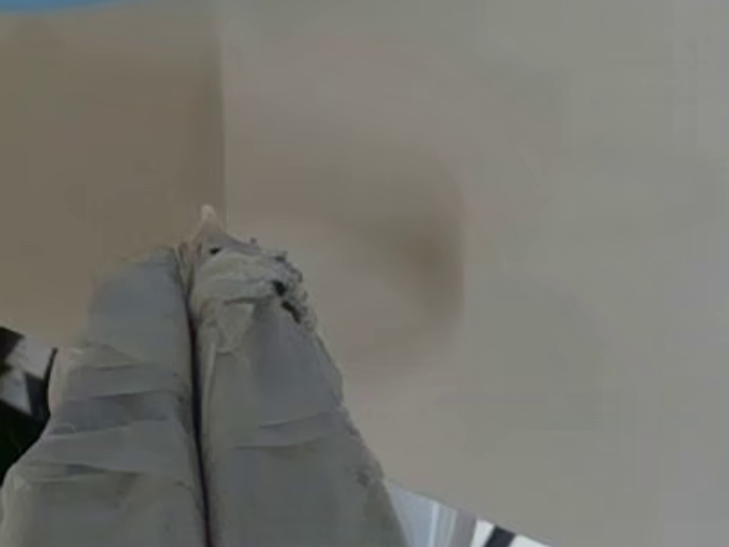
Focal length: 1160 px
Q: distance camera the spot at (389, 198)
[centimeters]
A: 17.4 cm
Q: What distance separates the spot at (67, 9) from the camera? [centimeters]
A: 16.2 cm
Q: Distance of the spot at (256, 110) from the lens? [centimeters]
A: 17.0 cm
